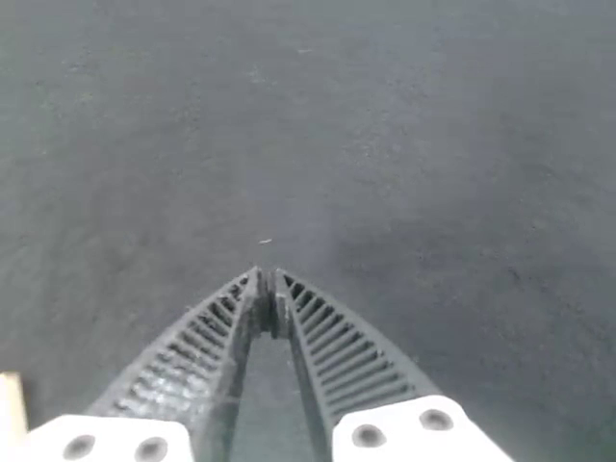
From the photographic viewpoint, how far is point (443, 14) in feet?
0.693

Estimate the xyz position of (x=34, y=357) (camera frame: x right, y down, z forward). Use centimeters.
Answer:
(-11.1, 5.5, 18.2)

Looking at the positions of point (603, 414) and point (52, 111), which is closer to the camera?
point (603, 414)

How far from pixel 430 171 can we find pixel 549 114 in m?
0.057

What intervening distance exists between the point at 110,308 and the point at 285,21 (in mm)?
160

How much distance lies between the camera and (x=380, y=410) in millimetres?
79

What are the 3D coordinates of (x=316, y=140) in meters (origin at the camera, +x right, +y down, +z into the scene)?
(0.006, -0.038, 0.199)

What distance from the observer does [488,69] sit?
0.654ft

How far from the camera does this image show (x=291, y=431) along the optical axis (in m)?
0.162

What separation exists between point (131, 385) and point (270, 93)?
0.512ft

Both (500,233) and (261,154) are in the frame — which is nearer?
(500,233)

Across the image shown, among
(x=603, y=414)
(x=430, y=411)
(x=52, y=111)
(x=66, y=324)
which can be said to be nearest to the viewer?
(x=430, y=411)

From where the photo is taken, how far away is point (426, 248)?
0.177 meters

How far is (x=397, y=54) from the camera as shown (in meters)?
0.208

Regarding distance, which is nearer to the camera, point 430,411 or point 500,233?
point 430,411

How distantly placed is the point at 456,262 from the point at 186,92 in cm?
14.8

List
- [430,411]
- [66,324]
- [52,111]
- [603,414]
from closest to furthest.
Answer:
1. [430,411]
2. [603,414]
3. [66,324]
4. [52,111]

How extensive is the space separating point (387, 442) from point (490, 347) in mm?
107

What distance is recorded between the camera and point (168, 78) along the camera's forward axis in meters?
0.219

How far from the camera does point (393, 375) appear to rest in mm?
90

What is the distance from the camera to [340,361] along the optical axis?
0.310ft

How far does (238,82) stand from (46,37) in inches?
4.52

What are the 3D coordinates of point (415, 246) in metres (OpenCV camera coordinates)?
(0.046, 0.009, 0.178)
